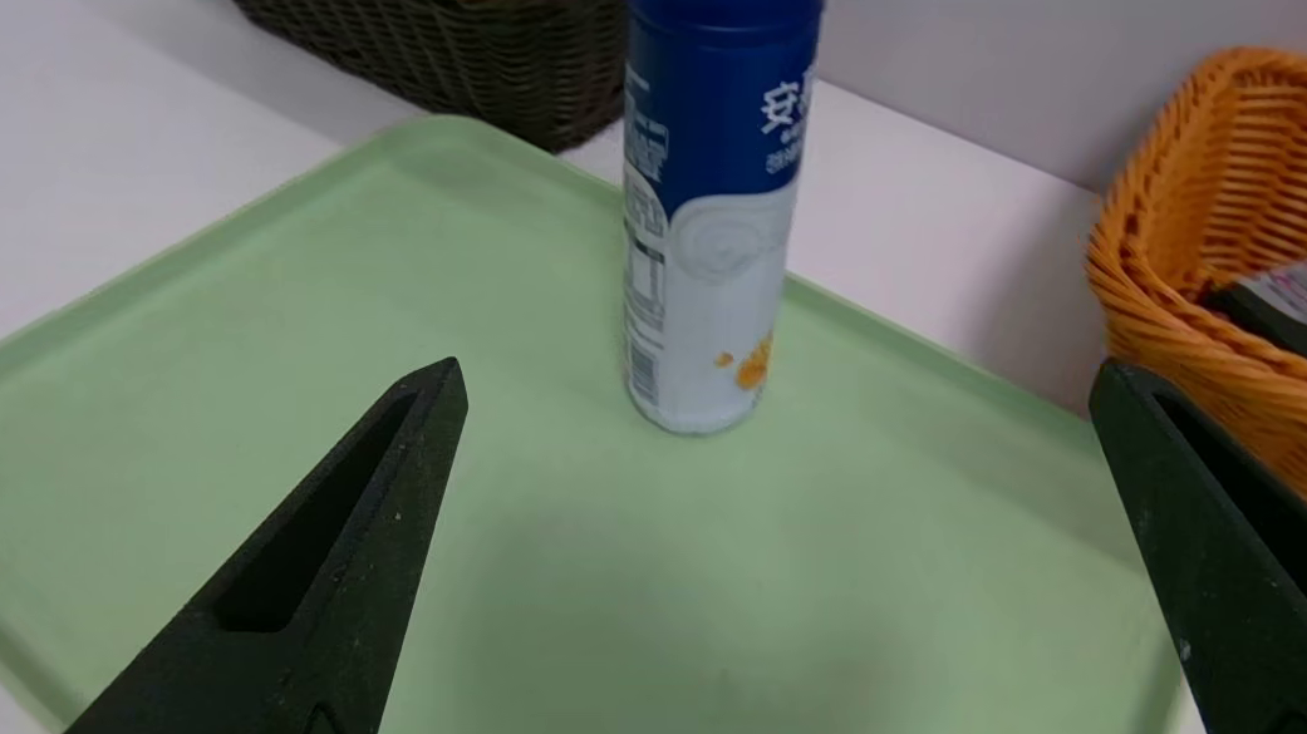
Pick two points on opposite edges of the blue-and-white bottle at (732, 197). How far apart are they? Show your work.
Physical size ≈ 4.7 cm
Opposite edges: (624, 196), (795, 199)
Size in pixels = sqrt((795 - 624)^2 + (199 - 196)^2) = 171 px
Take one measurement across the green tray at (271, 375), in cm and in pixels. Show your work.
Physical size ≈ 40.7 cm
Opposite edges: (6, 339), (1174, 732)
Size in pixels = sqrt((1174 - 6)^2 + (732 - 339)^2) = 1232 px
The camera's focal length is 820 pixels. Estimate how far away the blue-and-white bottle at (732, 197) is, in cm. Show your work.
Distance = focal length * physical size / size in pixels = 820 * 4.7 / 171 = 22.5 cm
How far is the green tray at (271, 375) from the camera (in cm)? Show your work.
Distance = focal length * physical size / size in pixels = 820 * 40.7 / 1232 = 27.1 cm
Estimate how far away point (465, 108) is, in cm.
38.8
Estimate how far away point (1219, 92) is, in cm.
30.3
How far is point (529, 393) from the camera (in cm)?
30.0
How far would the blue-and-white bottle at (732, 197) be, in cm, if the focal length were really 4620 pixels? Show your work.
Distance = focal length * physical size / size in pixels = 4620 * 4.7 / 171 = 127.0 cm
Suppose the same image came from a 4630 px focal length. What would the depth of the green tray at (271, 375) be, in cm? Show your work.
Distance = focal length * physical size / size in pixels = 4630 * 40.7 / 1232 = 153.0 cm
